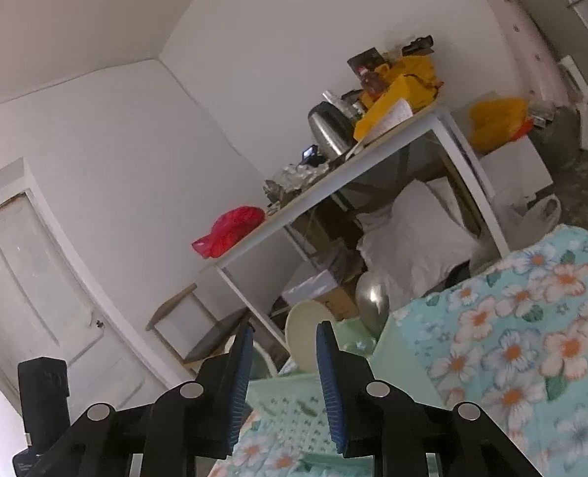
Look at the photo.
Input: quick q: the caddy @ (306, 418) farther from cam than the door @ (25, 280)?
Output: no
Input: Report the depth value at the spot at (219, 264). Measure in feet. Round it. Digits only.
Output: 4
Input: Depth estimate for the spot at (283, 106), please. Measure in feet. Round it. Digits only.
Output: 7
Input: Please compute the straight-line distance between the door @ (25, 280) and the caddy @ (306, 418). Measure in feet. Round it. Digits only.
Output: 6
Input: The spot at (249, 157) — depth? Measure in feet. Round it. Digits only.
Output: 8
